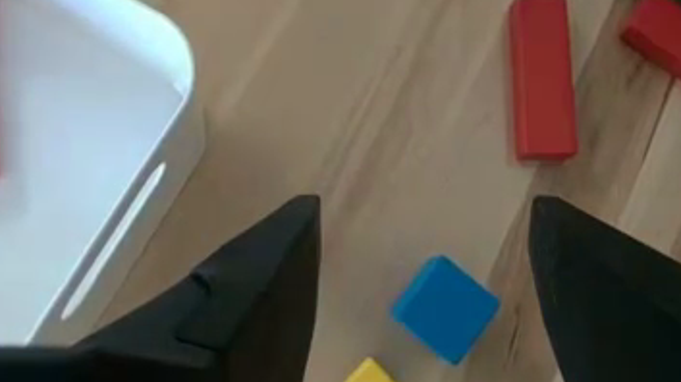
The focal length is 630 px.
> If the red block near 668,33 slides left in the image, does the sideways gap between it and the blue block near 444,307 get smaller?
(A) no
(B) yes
B
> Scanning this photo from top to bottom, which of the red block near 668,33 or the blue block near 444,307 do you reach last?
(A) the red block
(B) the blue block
B
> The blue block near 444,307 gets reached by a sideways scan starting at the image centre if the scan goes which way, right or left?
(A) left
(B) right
B
